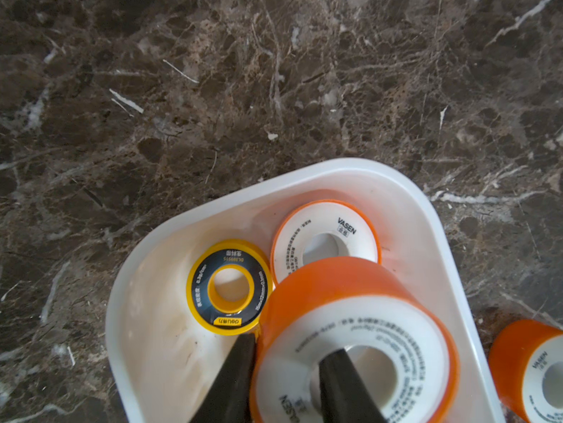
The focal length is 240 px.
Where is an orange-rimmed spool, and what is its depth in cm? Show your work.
Position in the image: (328, 224)
Endpoints: (272, 247), (373, 226)
Size in the image = √((373 - 272)² + (247 - 226)²) = 103 px
Real size ≈ 6.6 cm
Depth = focal length × real size / size in the image = 240 × 6.6 / 103 = 15.4 cm
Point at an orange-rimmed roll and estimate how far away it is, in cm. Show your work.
Position in the image: (342, 304)
Endpoints: (258, 340), (452, 340)
Size in the image = 452 - 258 = 194 px
Real size ≈ 6.6 cm
Depth = focal length × real size / size in the image = 240 × 6.6 / 194 = 8.2 cm
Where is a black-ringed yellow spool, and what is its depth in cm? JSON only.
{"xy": [228, 318], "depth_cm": 15.2}
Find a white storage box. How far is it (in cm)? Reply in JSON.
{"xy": [166, 356], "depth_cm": 13.0}
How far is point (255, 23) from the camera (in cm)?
17.7
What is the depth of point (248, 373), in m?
0.077
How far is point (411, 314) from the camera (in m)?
0.077
